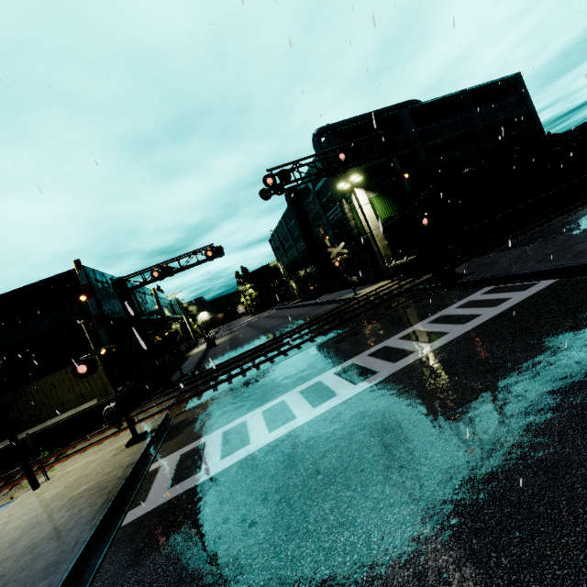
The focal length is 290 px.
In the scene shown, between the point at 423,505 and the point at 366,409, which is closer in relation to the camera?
the point at 423,505

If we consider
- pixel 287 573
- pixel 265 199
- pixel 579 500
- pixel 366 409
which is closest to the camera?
pixel 579 500

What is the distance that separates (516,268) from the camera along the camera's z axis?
12.6m

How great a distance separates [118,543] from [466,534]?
6.63 meters

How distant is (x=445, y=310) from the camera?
1202 cm

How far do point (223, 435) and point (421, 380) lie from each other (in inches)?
243

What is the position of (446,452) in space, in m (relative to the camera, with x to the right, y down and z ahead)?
(2.43, 2.53, 4.67)

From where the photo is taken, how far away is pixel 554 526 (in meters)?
3.08

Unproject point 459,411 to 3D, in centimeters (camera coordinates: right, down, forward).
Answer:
(311, 221, 552)

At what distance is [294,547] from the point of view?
13.7ft

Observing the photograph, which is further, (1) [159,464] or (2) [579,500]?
(1) [159,464]

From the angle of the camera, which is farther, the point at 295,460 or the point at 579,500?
the point at 295,460

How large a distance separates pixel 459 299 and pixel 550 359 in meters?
7.21

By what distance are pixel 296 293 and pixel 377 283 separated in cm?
3609

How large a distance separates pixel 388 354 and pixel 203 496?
670 centimetres

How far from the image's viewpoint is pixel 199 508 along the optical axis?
6.02 m

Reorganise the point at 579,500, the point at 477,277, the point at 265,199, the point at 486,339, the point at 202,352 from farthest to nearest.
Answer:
the point at 202,352
the point at 265,199
the point at 477,277
the point at 486,339
the point at 579,500

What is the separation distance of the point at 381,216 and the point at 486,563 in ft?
90.8

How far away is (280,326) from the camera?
1267 inches

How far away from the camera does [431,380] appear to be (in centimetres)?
706

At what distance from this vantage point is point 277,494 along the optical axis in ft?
17.8

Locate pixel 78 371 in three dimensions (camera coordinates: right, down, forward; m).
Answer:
(-8.23, 3.00, 11.23)

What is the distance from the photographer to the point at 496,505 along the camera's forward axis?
353cm
